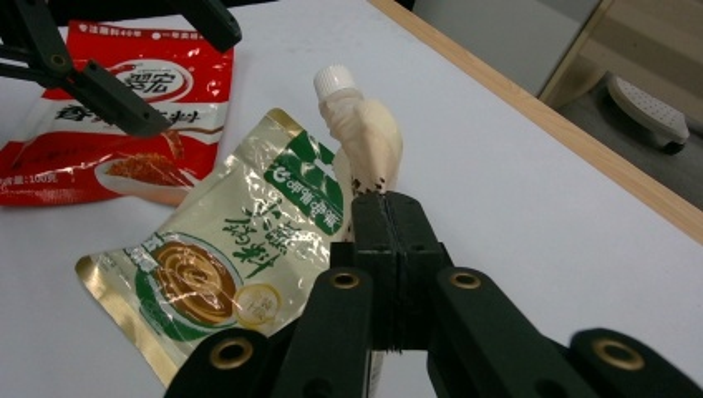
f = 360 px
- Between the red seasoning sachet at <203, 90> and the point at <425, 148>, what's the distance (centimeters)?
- approximately 21.9 cm
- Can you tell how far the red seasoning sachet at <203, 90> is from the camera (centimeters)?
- approximately 34.0 cm
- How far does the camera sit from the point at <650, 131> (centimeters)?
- approximately 161.8 cm
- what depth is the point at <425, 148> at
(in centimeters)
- approximately 35.2 cm
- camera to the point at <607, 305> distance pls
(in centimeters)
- approximately 27.0 cm
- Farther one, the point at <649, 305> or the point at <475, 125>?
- the point at <475, 125>
